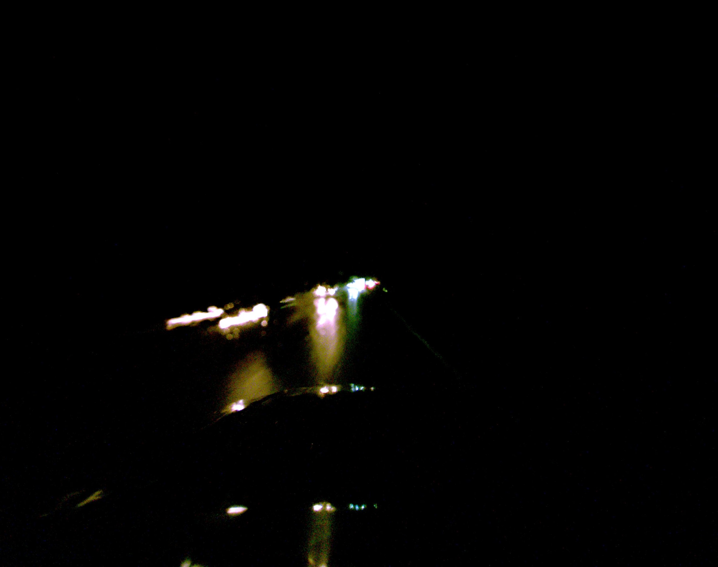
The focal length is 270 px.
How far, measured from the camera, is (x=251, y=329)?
791 cm

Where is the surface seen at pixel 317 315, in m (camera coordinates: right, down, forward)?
(-2.16, 1.56, 12.55)

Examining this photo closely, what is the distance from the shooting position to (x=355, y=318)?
37.6ft

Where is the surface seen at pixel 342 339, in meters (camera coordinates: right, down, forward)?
(-0.59, 1.57, 7.41)

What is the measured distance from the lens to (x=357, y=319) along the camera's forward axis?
11273 millimetres

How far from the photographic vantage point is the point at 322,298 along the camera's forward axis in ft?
96.8

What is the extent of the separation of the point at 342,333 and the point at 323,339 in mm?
921

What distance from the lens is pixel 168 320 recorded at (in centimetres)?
1144

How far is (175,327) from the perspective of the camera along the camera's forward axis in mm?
9866

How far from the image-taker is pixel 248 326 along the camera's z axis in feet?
26.1

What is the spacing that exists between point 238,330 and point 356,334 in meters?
3.46

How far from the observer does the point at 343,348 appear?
21.5 feet

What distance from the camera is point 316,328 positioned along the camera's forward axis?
9116mm

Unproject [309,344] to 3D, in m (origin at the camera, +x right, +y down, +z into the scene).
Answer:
(-1.37, 1.56, 6.76)
